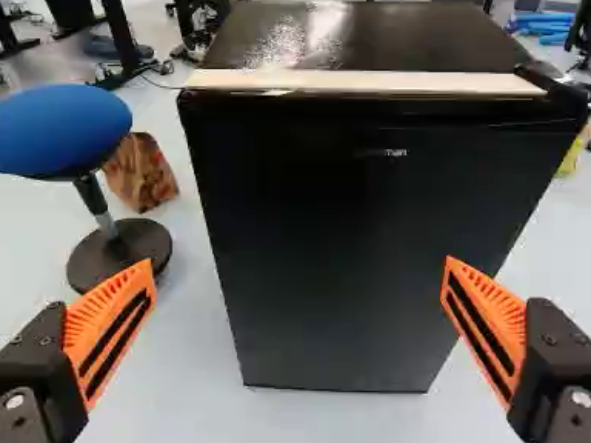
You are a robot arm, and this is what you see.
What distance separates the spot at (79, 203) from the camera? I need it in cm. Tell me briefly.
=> Around 144.5 centimeters.
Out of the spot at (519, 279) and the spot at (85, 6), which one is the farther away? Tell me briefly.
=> The spot at (85, 6).
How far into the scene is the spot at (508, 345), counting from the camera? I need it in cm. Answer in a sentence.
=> The depth is 12.8 centimeters.
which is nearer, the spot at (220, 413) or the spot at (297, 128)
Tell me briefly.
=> The spot at (297, 128), it seems.
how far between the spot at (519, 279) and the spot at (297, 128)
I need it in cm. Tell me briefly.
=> About 107.9 centimeters apart.
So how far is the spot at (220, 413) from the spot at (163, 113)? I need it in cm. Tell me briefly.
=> Around 155.4 centimeters.
